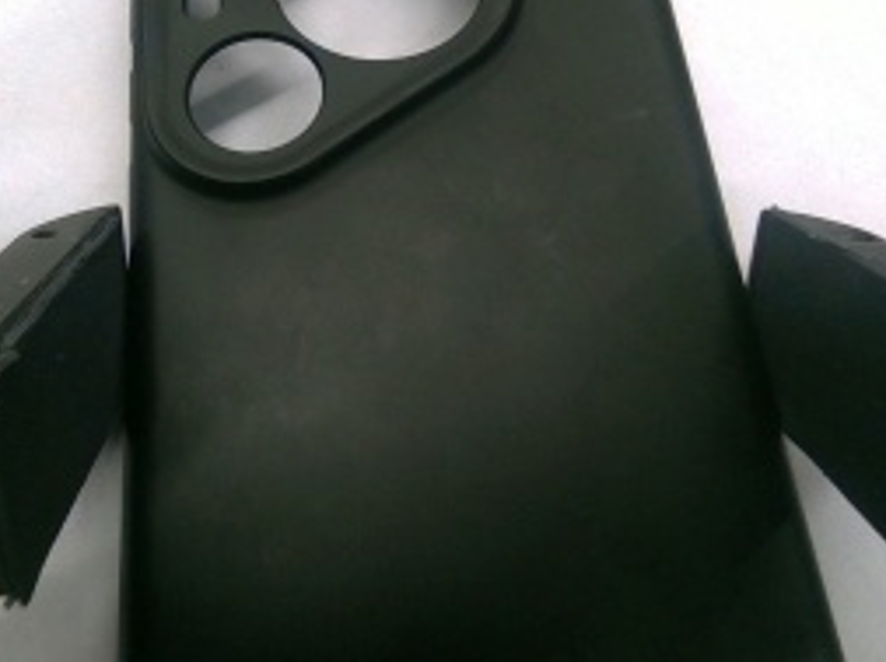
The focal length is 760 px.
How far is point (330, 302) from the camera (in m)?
0.086
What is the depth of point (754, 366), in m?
0.084
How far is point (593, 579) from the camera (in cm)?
7.6
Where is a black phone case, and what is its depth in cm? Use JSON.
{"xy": [457, 457], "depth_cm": 8.1}
